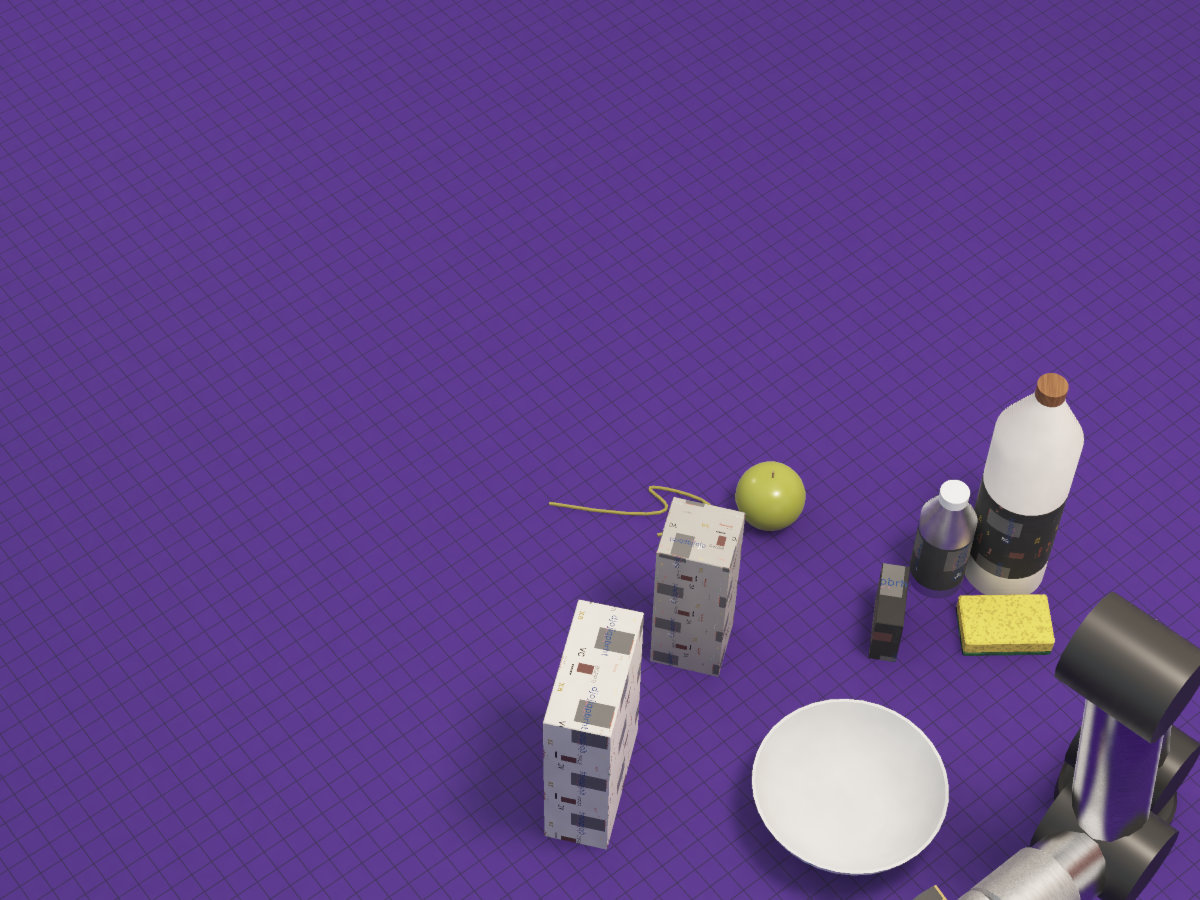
Prompt: Please verify whether the lens is less than 1.1 metres from the sponge @ (1004, 625).
Response: No

Prompt: is the bottle @ (943, 542) closer than 1 metre to the camera
Response: No

Prompt: How far is the sponge @ (1004, 625) away from the spot at (809, 763)?
Response: ~0.26 metres

Prompt: If you stretched a string from the box @ (592, 723) straight to the bottle @ (943, 542), how long would it be?
Response: Estimated: 0.48 metres.

Prompt: How far away does the spot at (1186, 718) sit from the point where this was shot?
Response: The depth is 2.33 metres.

Prompt: What is the distance between the camera and the spot at (236, 503)?
Response: Maybe 2.47 metres.

Prompt: Kindly provide the distance between the spot at (699, 671) and the spot at (236, 503).
Response: Looks like 0.54 metres.

Prompt: How far is the spot at (826, 772) from me, looking through this camera?
Response: 2.28 metres, roughly.

